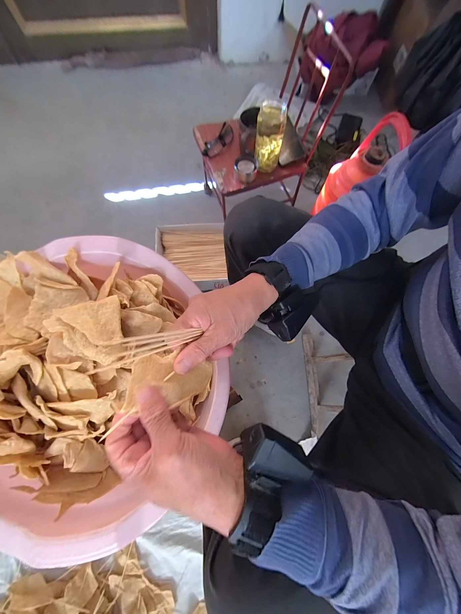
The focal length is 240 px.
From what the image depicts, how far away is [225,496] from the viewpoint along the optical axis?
0.191 metres

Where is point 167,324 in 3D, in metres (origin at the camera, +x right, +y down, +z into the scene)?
(-0.089, 0.025, 0.334)

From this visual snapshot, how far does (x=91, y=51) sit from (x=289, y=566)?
1638mm

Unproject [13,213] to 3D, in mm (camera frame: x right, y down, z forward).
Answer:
(-795, -342, 861)

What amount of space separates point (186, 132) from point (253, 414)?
122.4 cm

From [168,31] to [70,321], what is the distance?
139.1 cm

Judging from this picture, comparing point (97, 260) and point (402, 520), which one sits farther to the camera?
point (97, 260)

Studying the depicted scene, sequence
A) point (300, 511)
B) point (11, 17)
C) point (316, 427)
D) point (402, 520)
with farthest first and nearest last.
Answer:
1. point (11, 17)
2. point (316, 427)
3. point (402, 520)
4. point (300, 511)

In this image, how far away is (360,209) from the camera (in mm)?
310

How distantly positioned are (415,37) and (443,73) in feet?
2.214

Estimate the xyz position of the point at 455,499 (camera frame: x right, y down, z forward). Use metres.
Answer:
(0.268, 0.229, 0.280)

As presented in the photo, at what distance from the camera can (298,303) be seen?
285mm

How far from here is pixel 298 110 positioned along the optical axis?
1.113m

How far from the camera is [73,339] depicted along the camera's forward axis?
0.289m

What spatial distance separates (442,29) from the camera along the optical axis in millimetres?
704

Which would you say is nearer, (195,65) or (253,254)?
(253,254)

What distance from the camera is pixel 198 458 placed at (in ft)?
0.632

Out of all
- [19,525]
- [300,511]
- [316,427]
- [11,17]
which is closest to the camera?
[300,511]

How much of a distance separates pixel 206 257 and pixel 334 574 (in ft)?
2.370

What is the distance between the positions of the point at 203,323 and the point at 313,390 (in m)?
0.580

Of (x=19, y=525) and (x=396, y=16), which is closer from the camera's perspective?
(x=19, y=525)

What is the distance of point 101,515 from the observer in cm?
28.8

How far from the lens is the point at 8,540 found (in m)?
0.263
